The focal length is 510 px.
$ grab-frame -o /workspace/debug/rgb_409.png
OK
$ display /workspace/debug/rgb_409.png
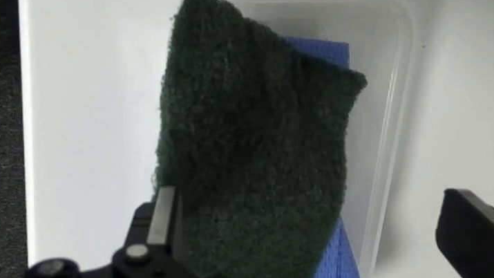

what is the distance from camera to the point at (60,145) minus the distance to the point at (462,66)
-74 millimeters

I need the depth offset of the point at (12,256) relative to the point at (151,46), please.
939 millimeters

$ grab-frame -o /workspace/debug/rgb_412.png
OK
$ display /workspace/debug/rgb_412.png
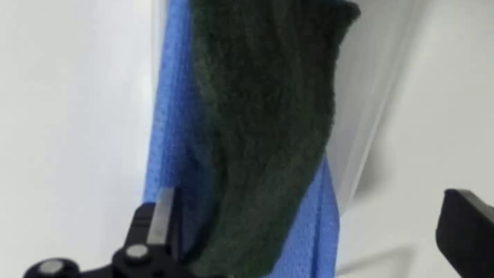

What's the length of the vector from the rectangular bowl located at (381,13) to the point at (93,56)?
163 millimeters

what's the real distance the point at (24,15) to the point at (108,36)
38 millimeters

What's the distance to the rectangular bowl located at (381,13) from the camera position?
296 millimeters

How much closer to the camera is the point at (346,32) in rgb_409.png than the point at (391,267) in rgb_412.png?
188 millimeters

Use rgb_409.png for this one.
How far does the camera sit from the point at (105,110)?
261 millimeters

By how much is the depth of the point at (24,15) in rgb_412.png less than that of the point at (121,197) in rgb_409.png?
57 millimeters

